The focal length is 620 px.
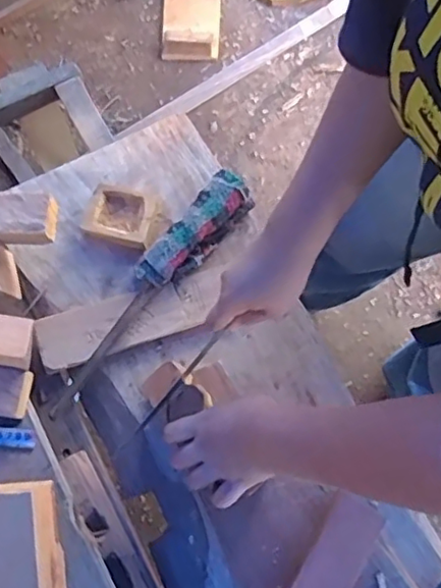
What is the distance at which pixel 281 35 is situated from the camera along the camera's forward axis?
165.3 cm

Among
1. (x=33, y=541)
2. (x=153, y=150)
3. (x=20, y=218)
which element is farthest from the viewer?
(x=153, y=150)

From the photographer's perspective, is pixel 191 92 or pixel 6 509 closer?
pixel 6 509

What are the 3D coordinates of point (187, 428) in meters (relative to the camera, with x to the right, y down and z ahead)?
(-0.033, 0.130, 0.618)

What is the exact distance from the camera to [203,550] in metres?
0.685

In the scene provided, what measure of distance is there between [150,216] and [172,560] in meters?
0.388

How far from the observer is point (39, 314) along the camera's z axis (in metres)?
0.744

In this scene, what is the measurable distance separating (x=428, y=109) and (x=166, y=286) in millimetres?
456

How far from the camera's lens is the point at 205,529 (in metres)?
0.690

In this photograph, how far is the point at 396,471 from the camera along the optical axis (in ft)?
1.351

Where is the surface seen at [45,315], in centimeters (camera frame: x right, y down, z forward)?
(-21.3, 2.6, 74.4)

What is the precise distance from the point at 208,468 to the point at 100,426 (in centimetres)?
17.0

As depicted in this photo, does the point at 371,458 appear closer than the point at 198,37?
Yes

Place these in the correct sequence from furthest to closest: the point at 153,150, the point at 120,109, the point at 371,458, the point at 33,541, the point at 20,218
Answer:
1. the point at 120,109
2. the point at 153,150
3. the point at 20,218
4. the point at 33,541
5. the point at 371,458

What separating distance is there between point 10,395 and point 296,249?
1.084 feet

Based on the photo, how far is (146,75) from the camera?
1582 mm

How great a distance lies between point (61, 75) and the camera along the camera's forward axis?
33.43 inches

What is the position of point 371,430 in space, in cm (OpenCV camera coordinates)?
(10.0, 9.0, 43.5)

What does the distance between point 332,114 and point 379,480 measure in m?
0.291

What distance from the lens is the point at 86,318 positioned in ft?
2.394

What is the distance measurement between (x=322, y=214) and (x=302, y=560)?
1.159 feet

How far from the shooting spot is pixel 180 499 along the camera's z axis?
70.5cm

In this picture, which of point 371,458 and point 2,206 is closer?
point 371,458
